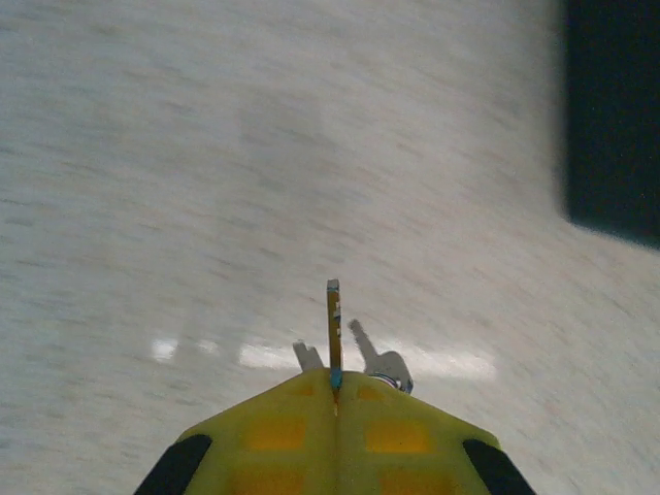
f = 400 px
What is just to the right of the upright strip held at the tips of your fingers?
It is a silver metal key.

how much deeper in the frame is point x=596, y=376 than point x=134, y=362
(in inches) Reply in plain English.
About 1.2 in further away.

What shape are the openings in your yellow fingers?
Roughly rectangular

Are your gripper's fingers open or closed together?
Closed together

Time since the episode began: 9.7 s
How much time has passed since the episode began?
9.7 s

